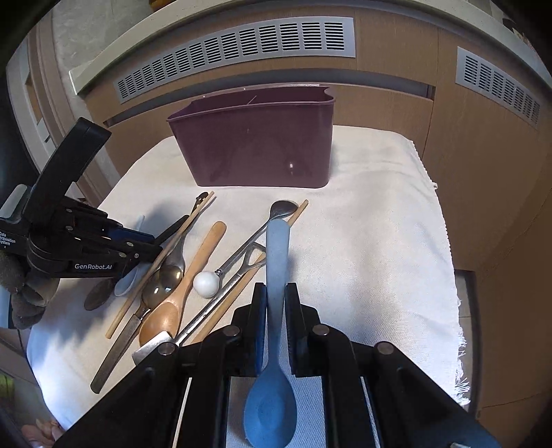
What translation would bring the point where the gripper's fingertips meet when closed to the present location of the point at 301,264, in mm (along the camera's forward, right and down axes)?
(47, 21, -11)

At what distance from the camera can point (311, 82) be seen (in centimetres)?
30.6

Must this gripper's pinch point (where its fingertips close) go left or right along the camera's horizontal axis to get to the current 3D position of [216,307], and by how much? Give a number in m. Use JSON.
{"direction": "left", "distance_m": 0.049}

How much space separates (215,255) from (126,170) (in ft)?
2.212

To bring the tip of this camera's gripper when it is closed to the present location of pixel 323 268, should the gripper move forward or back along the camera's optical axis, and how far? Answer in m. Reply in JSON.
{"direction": "forward", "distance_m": 0.041}

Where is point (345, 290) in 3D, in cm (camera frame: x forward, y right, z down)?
(15.4, 5.5, 4.3)

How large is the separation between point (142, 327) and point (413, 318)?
21.7 centimetres

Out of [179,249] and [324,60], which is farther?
[324,60]

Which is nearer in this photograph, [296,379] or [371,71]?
[296,379]

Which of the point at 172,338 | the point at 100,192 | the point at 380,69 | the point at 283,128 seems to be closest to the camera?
the point at 172,338

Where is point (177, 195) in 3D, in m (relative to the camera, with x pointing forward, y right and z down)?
(0.267, -0.134, -0.052)

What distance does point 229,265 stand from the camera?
0.599 feet

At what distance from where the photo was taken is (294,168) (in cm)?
22.3

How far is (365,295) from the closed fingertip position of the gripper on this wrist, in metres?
0.071

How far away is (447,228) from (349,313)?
515 mm

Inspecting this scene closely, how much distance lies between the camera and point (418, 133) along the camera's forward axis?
304mm

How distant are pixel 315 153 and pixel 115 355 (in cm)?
27.9

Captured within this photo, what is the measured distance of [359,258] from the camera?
169 mm

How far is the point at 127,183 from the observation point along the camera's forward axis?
32.9 cm

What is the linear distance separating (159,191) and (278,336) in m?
0.274

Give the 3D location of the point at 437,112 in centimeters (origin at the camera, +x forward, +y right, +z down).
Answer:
(25.5, 29.7, -22.2)

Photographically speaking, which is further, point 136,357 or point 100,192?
point 100,192

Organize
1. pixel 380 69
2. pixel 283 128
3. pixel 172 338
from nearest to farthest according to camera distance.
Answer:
pixel 172 338
pixel 283 128
pixel 380 69

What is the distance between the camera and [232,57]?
0.286m

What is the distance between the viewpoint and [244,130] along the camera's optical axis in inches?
7.68

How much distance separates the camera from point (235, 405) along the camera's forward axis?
0.354ft

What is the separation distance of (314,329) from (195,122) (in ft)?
0.717
